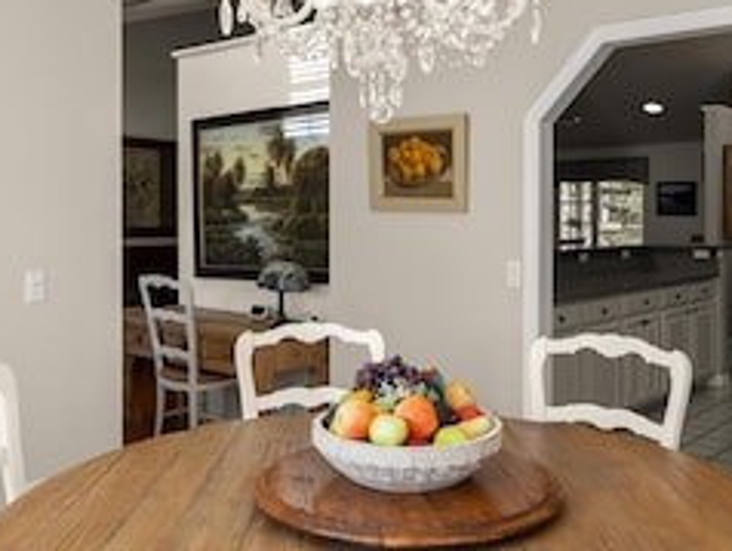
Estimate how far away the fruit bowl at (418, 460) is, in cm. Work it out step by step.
Endpoints: (310, 444), (502, 442)
Real size ≈ 34.3 cm
Size in pixels = sqrt((502 - 310)^2 + (444 - 442)^2) = 192 px
Focal length ≈ 890 px
Distance from the camera = focal length * real size / size in pixels = 890 * 34.3 / 192 = 159.0 cm
